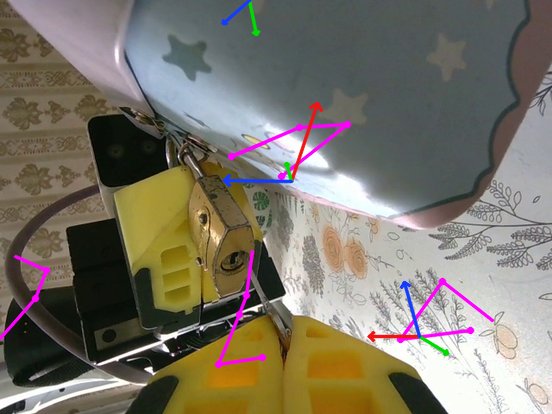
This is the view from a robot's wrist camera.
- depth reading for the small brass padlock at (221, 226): 94 mm
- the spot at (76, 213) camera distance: 754 mm
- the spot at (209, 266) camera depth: 101 mm
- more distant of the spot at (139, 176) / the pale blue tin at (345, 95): The spot at (139, 176)
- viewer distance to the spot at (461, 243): 149 mm
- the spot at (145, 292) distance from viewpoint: 128 mm
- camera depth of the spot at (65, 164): 740 mm
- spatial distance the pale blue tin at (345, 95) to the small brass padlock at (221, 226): 59 mm
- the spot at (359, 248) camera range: 240 mm
